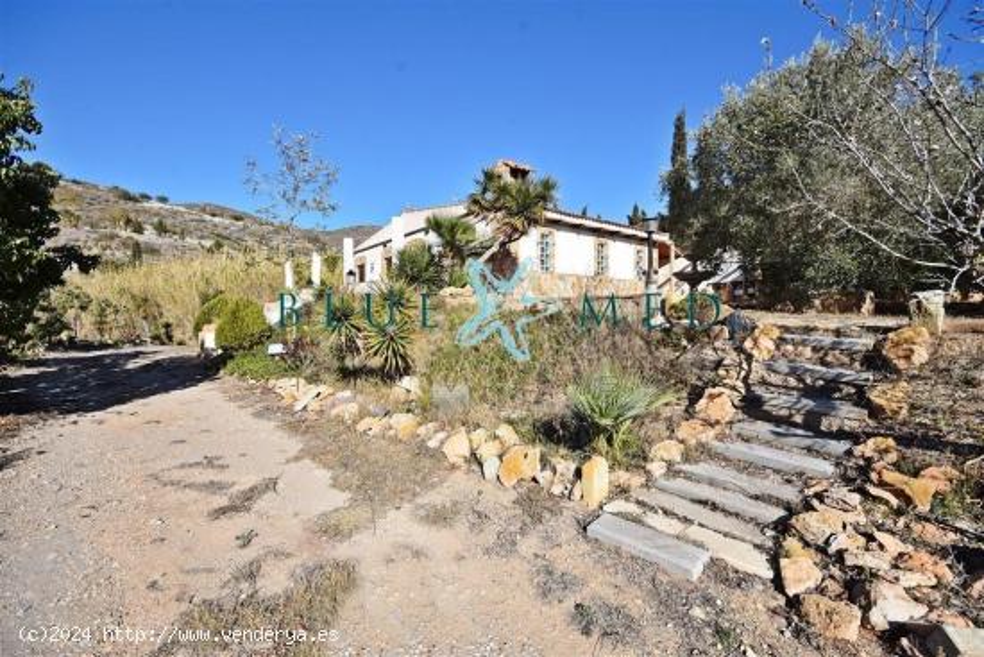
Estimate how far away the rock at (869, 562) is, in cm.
330.1
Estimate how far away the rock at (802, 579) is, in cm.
323.2
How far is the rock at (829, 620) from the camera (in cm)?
290.9
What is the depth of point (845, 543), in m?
3.457
